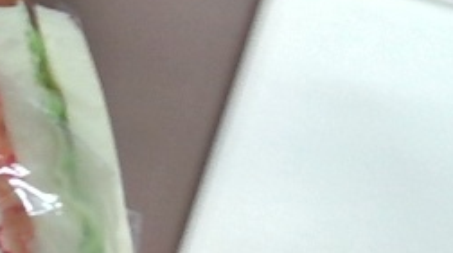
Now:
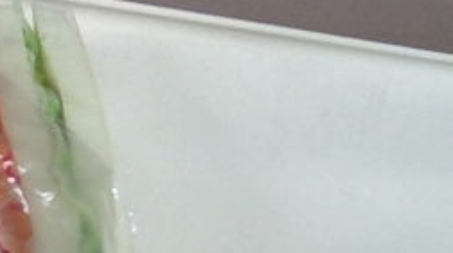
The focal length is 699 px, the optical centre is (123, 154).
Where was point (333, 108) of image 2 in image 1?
out of view
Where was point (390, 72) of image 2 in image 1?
out of view
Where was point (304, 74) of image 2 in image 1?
out of view
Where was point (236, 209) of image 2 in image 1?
out of view
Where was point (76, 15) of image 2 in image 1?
out of view
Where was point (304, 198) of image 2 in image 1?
out of view
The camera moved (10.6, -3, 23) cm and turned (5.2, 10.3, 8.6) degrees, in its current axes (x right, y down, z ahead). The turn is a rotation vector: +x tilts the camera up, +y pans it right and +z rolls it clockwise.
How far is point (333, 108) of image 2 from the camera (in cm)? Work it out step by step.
Match in image 1: out of view, so can't triangulate
Depth: about 30.1 cm
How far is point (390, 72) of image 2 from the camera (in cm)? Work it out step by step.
Match in image 1: out of view, so can't triangulate
Depth: about 30.1 cm
